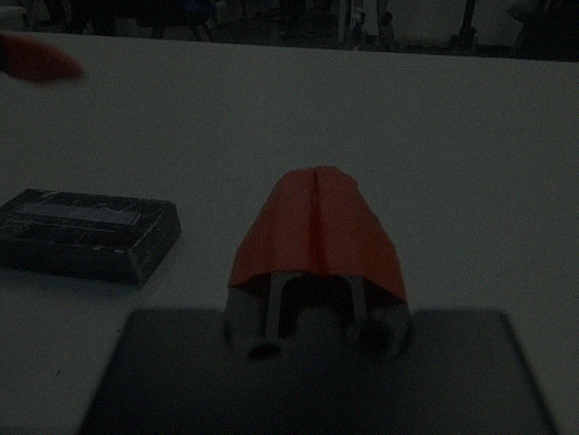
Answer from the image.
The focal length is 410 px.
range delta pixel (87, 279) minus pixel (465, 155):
-11.5 cm.
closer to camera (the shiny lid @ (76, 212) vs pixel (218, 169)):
The shiny lid @ (76, 212).
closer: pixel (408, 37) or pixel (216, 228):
Pixel (216, 228).
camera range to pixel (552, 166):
34.8 cm.
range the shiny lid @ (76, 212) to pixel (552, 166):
37.8 cm.
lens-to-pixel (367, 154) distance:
37.5 cm.
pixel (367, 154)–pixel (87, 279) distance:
24.8 cm.
